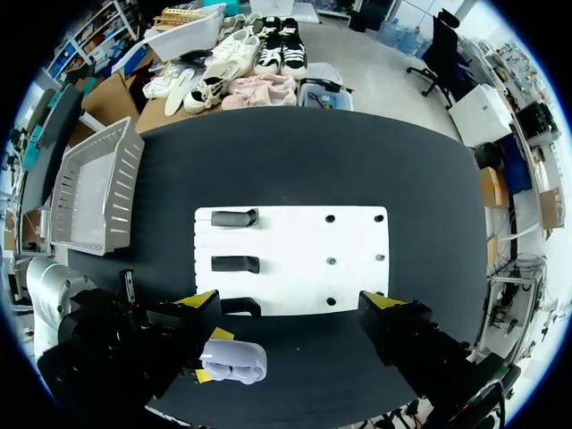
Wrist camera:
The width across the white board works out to 15.8 centimeters.
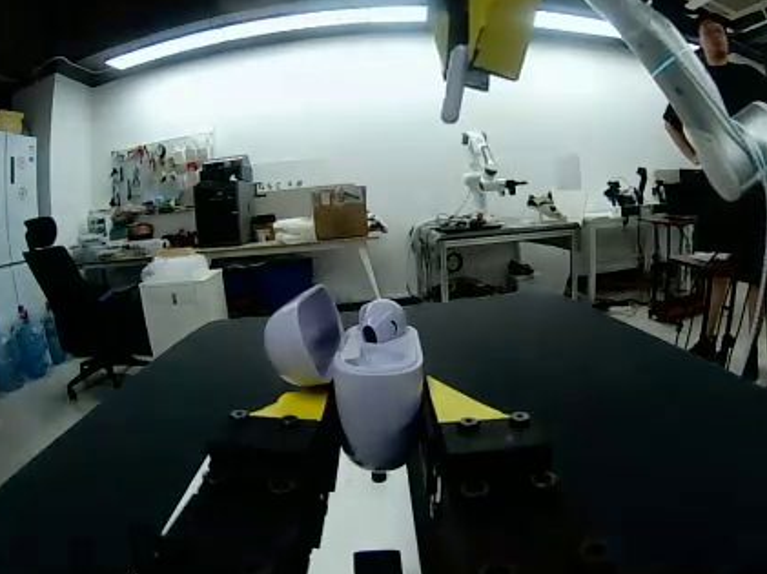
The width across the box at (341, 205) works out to 34.3 centimeters.
